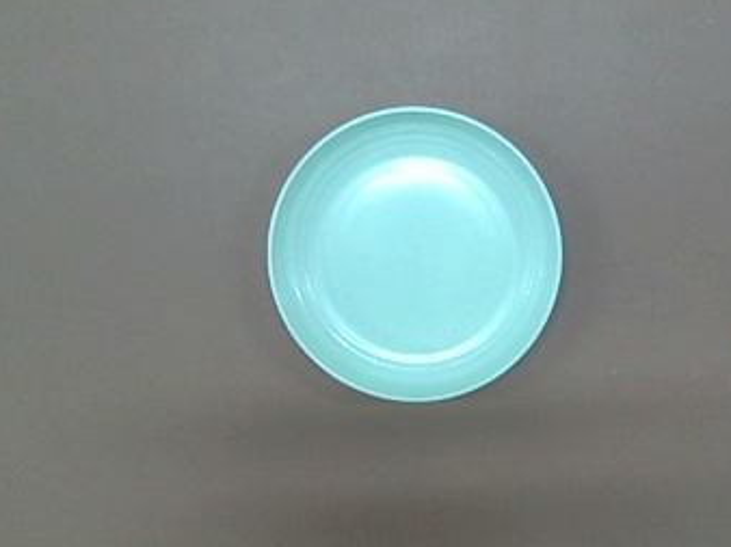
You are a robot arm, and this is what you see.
What's the distance to the spot at (524, 366) from the camera position, in inches? Reply in plain English.

The spot at (524, 366) has a depth from the camera of 23.2 inches.

How far apart, point to point, are the spot at (587, 407) and the spot at (288, 44), in inches? Reply in plain English.

A straight line from the spot at (587, 407) to the spot at (288, 44) would be 12.9 inches long.

Next, the distance between the spot at (524, 366) and the spot at (619, 398). Give it in inches. Reply in plain English.

A straight line from the spot at (524, 366) to the spot at (619, 398) would be 2.9 inches long.

Give the 3D distance separating the spot at (597, 429) and the spot at (386, 264). Give it in inches. Reply in plain English.

The real-world distance between the spot at (597, 429) and the spot at (386, 264) is approximately 7.6 inches.

Is it more than 30 inches from the camera to the spot at (215, 16)? (yes/no)

no

the depth at the spot at (288, 44), in inches? Reply in plain English.

The photo places the spot at (288, 44) at a depth of 23.1 inches.

Looking at this photo, what's the depth of the spot at (386, 264), in inches? Reply in plain English.

The range from the camera to the spot at (386, 264) is 23.1 inches.

